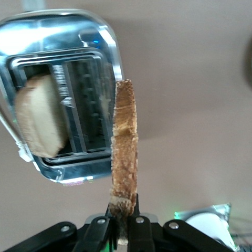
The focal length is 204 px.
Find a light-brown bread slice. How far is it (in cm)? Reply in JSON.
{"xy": [125, 152], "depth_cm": 12.3}
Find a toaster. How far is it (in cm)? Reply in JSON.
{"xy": [48, 31], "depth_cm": 22.8}
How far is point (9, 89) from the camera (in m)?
0.26
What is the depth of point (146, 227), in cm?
11.1
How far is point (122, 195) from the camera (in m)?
0.12
